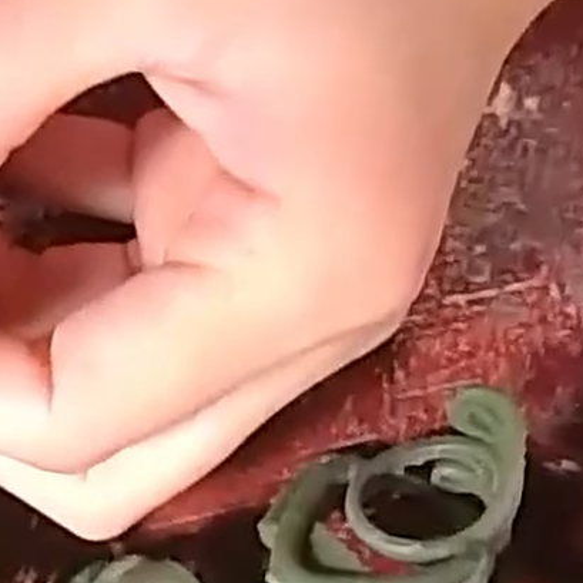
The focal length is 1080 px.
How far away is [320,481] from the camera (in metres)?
0.161

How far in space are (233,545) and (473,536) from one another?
0.131 feet

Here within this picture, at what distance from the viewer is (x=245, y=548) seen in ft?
0.548

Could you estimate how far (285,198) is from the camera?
0.122 metres

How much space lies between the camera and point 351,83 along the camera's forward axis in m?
0.126

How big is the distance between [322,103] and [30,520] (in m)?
0.082

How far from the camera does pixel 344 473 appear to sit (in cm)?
16.3

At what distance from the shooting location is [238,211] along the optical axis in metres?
0.124

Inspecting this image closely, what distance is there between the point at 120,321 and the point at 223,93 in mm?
30

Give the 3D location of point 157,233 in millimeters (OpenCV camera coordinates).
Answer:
(-19, -8, 156)

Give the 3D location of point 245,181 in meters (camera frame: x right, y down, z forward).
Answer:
(-0.005, -0.013, 0.125)

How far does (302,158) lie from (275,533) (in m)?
0.060

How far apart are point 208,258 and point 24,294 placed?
0.041m

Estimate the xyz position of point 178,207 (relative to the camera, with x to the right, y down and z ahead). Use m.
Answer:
(-0.016, -0.012, 0.156)

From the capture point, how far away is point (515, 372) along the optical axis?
0.579 feet

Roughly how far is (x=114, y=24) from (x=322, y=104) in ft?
0.084

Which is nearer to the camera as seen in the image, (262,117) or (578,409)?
(262,117)

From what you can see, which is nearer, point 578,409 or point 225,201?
point 225,201

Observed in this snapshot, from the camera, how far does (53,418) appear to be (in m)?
0.120

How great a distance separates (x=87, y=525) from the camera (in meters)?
0.143
